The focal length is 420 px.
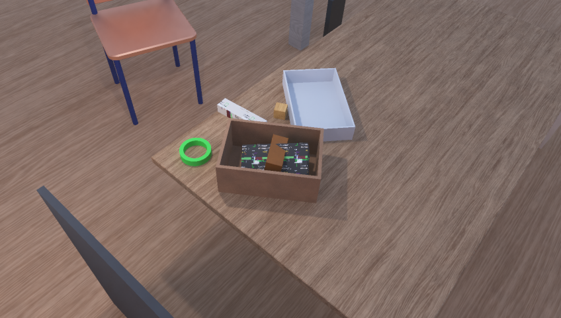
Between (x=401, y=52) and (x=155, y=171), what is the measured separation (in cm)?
129.4

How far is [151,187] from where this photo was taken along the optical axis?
2.047m

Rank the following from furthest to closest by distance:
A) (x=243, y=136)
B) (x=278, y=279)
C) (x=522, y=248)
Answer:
(x=522, y=248)
(x=278, y=279)
(x=243, y=136)

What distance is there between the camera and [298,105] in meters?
1.541

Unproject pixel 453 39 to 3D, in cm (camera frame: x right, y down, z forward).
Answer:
(76.8, -53.0, 186.7)

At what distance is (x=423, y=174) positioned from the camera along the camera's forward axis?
4.476 feet

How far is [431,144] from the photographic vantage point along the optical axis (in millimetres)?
1451

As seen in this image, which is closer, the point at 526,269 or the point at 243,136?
the point at 243,136

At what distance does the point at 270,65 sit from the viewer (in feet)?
8.844

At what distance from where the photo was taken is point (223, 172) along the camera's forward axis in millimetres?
1206

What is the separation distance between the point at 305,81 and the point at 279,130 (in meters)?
0.380

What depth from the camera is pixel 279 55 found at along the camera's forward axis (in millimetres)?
2766

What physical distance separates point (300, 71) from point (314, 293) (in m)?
0.830

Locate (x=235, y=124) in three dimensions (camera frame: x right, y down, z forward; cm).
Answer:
(-14.3, -10.7, 132.5)

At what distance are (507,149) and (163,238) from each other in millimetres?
1425

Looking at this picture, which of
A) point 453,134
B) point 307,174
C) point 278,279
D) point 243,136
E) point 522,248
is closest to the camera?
point 307,174

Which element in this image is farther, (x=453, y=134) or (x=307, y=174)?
(x=453, y=134)

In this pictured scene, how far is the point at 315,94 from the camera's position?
5.199 ft

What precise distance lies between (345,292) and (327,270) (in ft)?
0.238

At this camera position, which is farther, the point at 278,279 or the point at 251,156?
the point at 278,279

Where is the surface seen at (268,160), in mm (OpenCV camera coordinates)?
(-35, 5, 1213)

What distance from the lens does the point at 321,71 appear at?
5.234 feet

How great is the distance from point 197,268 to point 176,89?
1.171m
